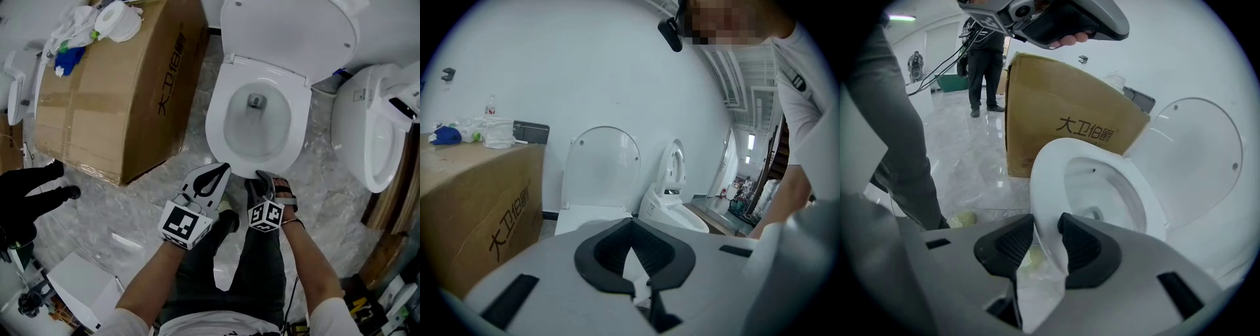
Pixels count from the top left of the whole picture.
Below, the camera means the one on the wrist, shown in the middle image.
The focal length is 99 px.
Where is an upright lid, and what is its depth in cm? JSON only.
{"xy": [602, 167], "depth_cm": 44.3}
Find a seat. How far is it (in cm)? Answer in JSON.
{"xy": [577, 216], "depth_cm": 36.7}
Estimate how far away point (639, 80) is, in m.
0.65
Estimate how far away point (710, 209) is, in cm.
141.4
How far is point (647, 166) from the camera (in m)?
0.95
